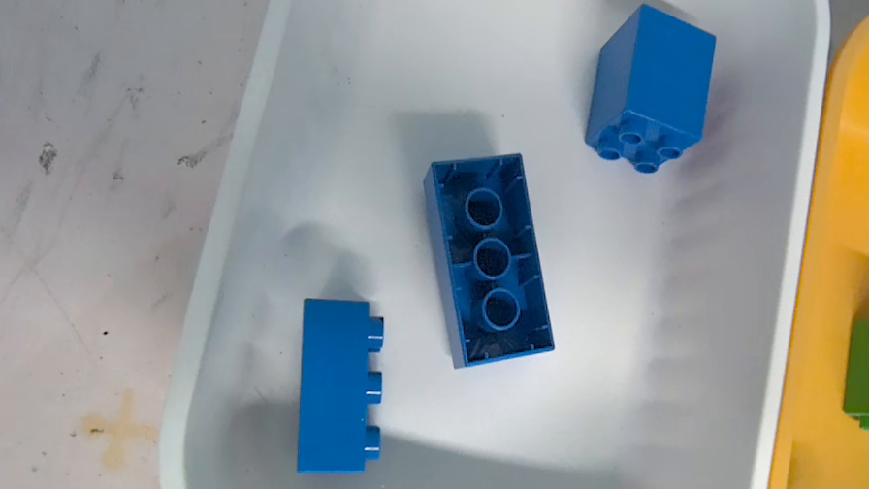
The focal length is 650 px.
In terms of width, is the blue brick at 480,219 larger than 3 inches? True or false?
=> false
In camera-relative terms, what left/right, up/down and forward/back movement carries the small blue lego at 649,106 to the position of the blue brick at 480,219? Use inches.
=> left: 2, down: 1 and back: 0
